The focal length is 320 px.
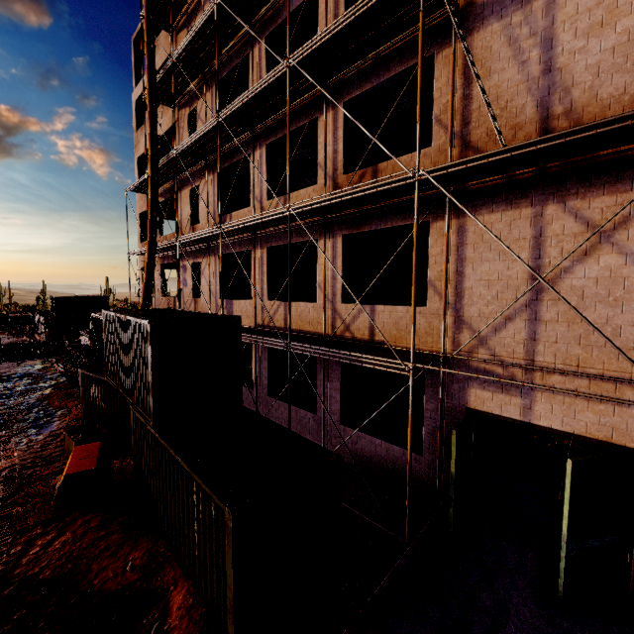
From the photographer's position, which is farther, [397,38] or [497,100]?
[397,38]

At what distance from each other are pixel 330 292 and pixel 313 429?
500 cm

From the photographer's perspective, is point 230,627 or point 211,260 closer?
point 230,627

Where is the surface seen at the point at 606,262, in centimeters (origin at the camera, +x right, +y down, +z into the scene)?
(525, -100, 574)

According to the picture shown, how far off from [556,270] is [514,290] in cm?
80

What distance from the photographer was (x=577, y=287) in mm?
6055

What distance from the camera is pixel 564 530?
554 cm

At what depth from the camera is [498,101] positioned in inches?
268

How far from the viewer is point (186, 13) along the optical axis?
16.7 meters

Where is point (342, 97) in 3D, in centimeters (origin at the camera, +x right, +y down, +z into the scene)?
(78, -677, 977)

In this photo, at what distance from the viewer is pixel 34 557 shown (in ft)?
23.5

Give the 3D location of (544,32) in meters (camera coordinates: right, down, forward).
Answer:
(4.45, -5.57, 6.20)

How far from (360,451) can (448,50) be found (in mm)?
10982

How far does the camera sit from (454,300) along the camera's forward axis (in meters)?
7.70

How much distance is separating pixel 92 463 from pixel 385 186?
1028 cm

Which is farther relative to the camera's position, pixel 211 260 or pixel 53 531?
pixel 211 260

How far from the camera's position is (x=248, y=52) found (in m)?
13.1

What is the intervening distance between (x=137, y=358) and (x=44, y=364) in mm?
24478

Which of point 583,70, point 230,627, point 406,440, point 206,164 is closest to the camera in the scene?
point 230,627

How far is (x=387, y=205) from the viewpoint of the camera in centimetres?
884

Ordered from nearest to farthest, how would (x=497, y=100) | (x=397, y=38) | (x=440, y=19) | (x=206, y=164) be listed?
(x=497, y=100), (x=440, y=19), (x=397, y=38), (x=206, y=164)

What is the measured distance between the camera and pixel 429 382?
27.1 feet

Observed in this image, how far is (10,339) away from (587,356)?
176ft
